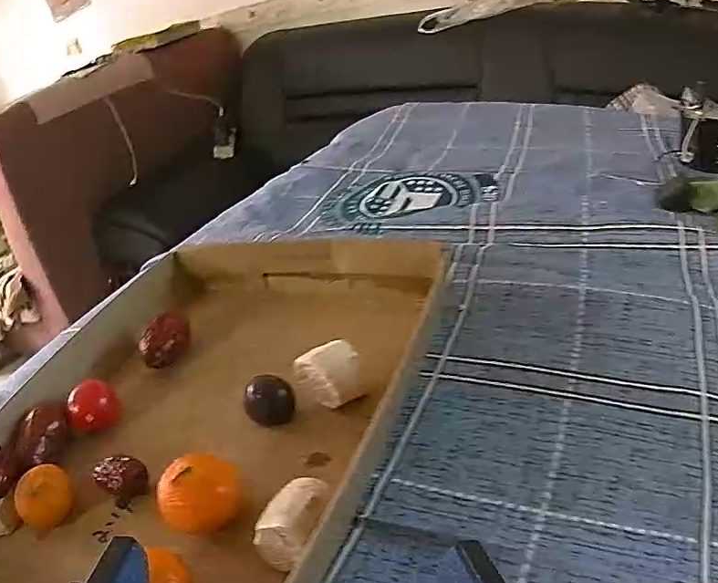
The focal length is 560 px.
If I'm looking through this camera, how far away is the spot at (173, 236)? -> It's 141.1 centimeters away.
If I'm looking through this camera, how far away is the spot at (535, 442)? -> It's 23.4 centimeters away.
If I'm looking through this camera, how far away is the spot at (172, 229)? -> It's 141.8 centimeters away.
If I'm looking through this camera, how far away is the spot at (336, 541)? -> It's 19.2 centimeters away.
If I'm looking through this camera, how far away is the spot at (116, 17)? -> It's 206.9 centimeters away.
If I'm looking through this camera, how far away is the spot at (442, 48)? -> It's 136.0 centimeters away.
